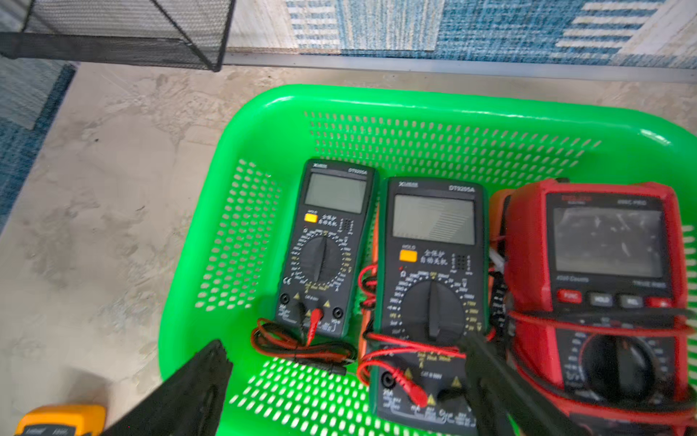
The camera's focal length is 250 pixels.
aim check on the dark green-cased rectangular multimeter seen at (330, 232), tolerance 31 mm
Options: Yes | No
=> No
Move the end effector until it points at the orange multimeter seen at (73, 420) — how far in each direction, sideways and vertical?
Options: right: 283 mm, then down: 204 mm | right: 283 mm, then up: 204 mm | left: 283 mm, then up: 204 mm | left: 283 mm, then down: 204 mm
=> left: 283 mm, then down: 204 mm
Calculate the tool-frame translation, excluding approach, that aligns the gripper with the basket seen at (499, 142).
Options: right: 132 mm, then down: 46 mm | left: 132 mm, then down: 46 mm | right: 132 mm, then up: 46 mm | left: 132 mm, then up: 46 mm
=> right: 132 mm, then up: 46 mm
